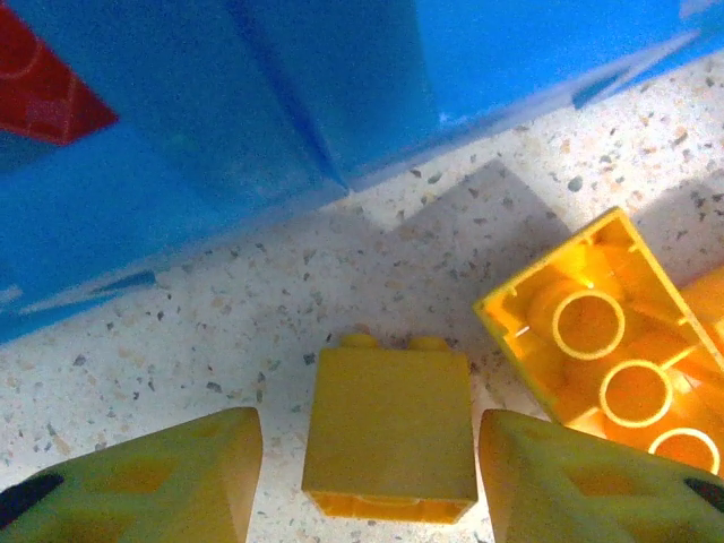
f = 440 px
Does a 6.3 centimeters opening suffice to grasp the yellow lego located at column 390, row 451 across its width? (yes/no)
Yes.
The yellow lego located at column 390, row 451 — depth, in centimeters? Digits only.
8.2
